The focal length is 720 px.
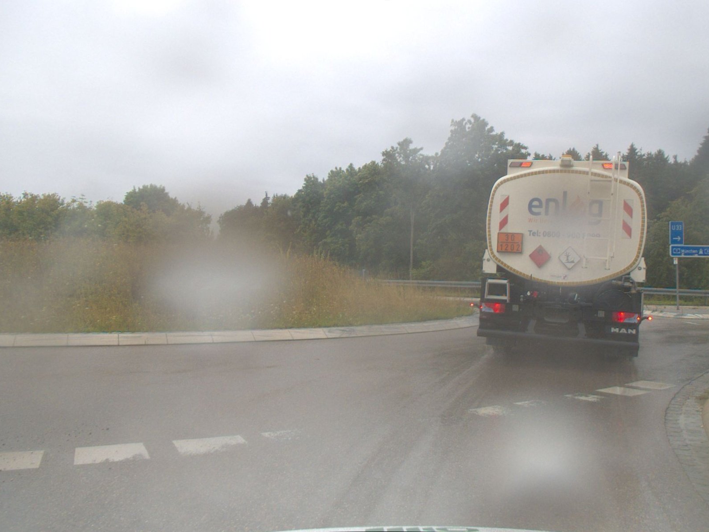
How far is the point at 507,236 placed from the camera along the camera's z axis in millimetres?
10951

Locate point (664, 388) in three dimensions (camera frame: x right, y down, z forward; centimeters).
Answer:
(398, 150, 905)

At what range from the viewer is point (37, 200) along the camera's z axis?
21169mm

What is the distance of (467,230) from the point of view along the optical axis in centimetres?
1103

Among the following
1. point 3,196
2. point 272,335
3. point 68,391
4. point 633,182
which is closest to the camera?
point 633,182

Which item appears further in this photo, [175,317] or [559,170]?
[175,317]

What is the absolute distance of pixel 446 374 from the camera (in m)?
10.1

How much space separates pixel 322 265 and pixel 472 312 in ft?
17.6

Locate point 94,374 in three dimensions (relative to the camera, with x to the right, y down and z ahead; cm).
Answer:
(-520, 207, 1458)

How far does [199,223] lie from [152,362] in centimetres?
296

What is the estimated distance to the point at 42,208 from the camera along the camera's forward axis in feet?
69.0

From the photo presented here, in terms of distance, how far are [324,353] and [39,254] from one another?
23.1ft

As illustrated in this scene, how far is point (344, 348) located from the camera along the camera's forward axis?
50.9ft

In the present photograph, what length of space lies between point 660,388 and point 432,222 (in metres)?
4.07

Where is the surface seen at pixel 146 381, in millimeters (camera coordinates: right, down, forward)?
(-4232, 2244, 14796)

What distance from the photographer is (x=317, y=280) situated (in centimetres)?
1567

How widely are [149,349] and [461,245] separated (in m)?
7.28

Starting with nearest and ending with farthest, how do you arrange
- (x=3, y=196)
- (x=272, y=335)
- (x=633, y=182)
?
1. (x=633, y=182)
2. (x=272, y=335)
3. (x=3, y=196)

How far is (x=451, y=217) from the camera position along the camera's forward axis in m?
11.1

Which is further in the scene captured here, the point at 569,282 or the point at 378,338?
the point at 378,338

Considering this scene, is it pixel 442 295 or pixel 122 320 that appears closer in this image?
pixel 442 295

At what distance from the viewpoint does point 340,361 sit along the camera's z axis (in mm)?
15484

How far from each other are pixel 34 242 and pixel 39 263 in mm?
2199
